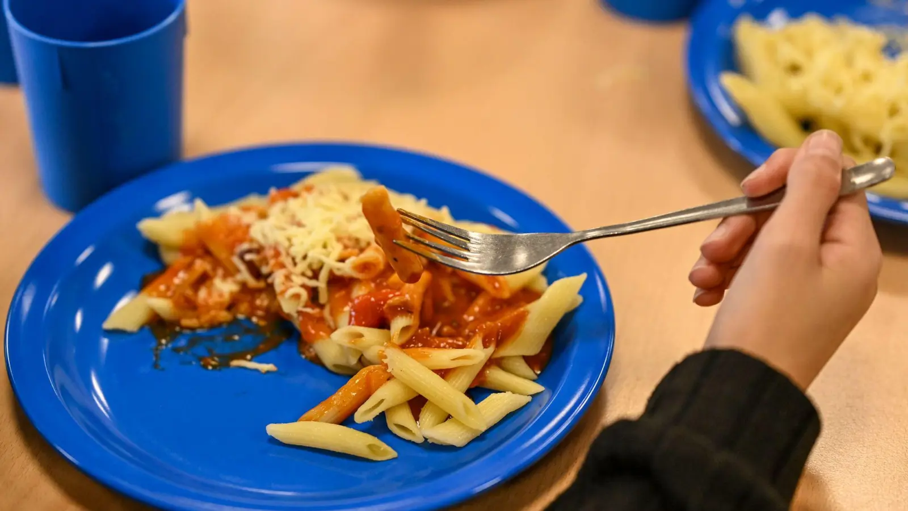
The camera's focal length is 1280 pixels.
[request] Check the length of the penne pasta piece @ (331, 439). Measure in inches. No need to be exact.
[reply] 2 inches
[request] how long the metal fork @ (550, 246) in real life
Measure in inches. No need to be exact.
[reply] 7 inches
[request] With the gripper opened to 0.81 inches, will the penne pasta piece @ (331, 439) fit between the fingers?
[reply] yes
